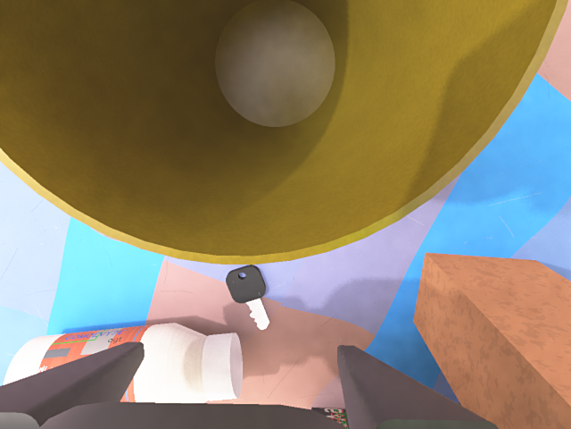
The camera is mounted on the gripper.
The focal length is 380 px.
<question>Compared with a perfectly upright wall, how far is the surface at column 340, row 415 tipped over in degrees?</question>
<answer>19°</answer>
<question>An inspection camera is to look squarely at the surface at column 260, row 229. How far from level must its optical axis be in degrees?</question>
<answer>1°</answer>
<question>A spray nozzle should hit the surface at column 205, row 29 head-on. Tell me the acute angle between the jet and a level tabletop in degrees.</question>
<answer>12°</answer>
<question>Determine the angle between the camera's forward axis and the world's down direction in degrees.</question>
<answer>15°</answer>
